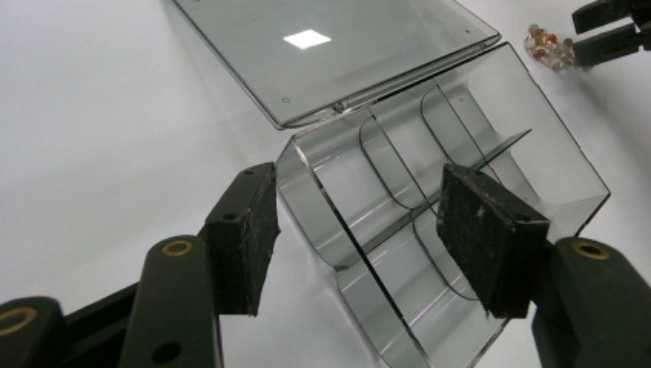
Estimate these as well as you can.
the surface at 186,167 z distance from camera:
0.163 m
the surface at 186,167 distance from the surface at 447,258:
0.158 m
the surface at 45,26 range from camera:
0.160 m
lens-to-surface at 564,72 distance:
0.330 m
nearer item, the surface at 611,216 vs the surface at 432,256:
The surface at 432,256
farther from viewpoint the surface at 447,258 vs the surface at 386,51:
The surface at 386,51
